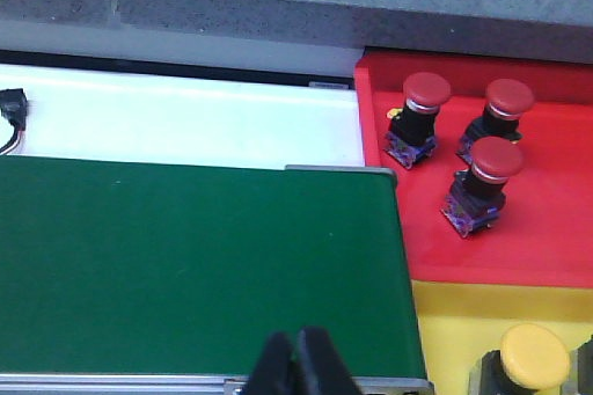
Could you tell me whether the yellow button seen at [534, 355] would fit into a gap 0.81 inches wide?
no
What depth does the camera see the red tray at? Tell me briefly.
Roughly 18.6 inches from the viewpoint.
